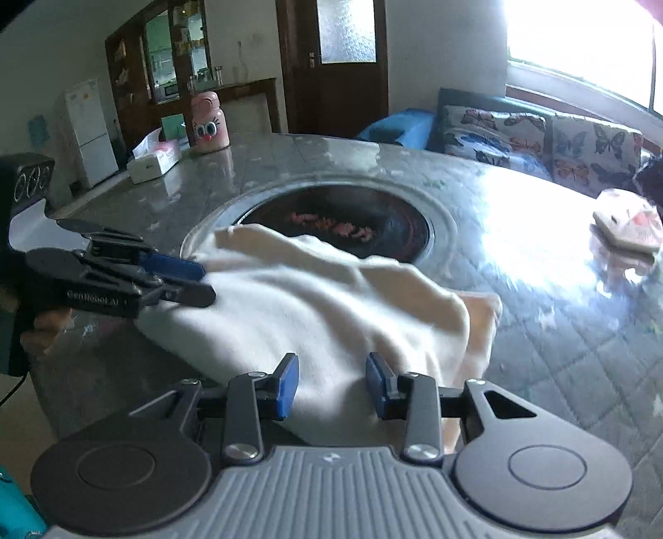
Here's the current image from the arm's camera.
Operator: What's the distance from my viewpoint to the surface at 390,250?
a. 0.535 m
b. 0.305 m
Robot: b.
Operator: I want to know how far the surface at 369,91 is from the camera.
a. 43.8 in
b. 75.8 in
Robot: b.
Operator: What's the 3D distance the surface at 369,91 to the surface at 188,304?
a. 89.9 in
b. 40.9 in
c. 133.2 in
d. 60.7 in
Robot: a.
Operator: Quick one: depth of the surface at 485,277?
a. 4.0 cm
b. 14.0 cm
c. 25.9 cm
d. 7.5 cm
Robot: c.
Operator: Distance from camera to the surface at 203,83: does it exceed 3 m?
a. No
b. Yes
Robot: a.
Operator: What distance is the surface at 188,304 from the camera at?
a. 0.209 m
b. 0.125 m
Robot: a.
